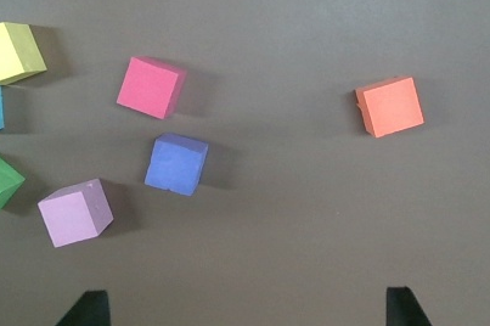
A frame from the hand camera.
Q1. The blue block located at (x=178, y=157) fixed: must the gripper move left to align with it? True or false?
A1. true

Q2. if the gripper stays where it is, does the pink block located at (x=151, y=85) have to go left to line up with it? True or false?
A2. false

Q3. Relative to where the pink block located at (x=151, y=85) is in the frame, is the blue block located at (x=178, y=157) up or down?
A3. down

